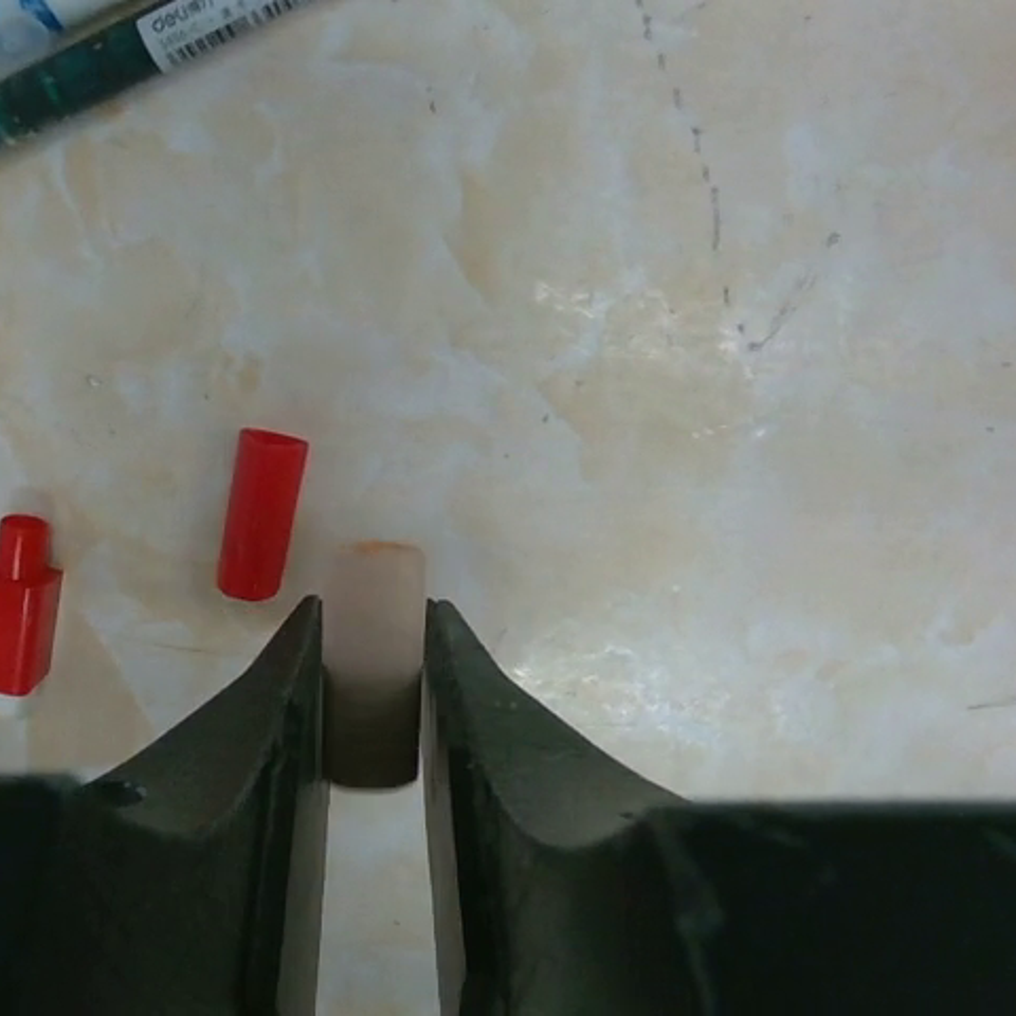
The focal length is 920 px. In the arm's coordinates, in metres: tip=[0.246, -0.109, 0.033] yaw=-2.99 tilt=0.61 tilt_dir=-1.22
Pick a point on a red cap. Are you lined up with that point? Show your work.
Red cap: at (271, 454)
Going straight down, the gripper lands at: (396, 570)
Gap right in the picture ≈ -0.022 m
Gap up in the picture ≈ 0.024 m
Picture right, in the arm's axes = (cos(yaw), sin(yaw)) = (cos(-2.99), sin(-2.99)) = (-0.989, -0.151)
Picture up, in the arm's axes = (-sin(yaw), cos(yaw)) = (0.151, -0.989)
Move = gap right · picture right + gap up · picture up = -0.022 · (-0.989, -0.151) + 0.024 · (0.151, -0.989) = (0.025, -0.020) m
Target = tip + move = (0.246, -0.109) + (0.025, -0.020) = (0.271, -0.129) m
Distance to move = √(0.025² + (-0.020)²) = 0.032 m
Lined up (within 0.02 m)? 0.032 ≥ 0.02, so no
